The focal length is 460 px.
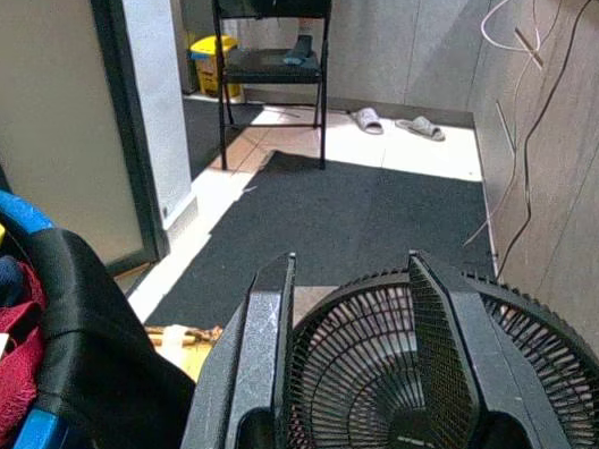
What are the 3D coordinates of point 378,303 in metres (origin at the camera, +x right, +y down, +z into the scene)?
(0.075, 0.074, 0.435)

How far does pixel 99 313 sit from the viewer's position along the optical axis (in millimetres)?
232

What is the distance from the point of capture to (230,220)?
1.45 meters

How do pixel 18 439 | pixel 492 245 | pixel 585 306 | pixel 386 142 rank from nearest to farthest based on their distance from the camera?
pixel 18 439 < pixel 585 306 < pixel 492 245 < pixel 386 142

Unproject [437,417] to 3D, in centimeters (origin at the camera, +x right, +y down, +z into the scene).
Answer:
(2.6, 3.6, 8.6)

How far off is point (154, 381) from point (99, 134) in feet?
2.97

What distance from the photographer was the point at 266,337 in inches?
3.11

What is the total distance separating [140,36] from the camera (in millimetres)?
1026

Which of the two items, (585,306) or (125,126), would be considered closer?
(585,306)

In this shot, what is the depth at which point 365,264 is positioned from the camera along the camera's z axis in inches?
51.28

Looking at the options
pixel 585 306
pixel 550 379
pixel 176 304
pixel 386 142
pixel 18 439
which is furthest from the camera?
pixel 386 142

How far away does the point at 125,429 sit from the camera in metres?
0.23

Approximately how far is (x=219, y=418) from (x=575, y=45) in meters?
1.06

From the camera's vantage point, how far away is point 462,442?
0.07 meters

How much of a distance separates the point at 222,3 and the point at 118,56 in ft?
1.89

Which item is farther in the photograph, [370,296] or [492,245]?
[492,245]

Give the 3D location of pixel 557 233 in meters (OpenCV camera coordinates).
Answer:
(0.485, 0.016, 0.852)

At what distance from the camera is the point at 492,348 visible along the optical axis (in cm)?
7.7

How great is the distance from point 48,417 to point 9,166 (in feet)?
2.91

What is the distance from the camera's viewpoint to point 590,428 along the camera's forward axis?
0.39m

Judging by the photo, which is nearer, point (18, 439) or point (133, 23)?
point (18, 439)

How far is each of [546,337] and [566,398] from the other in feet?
0.21
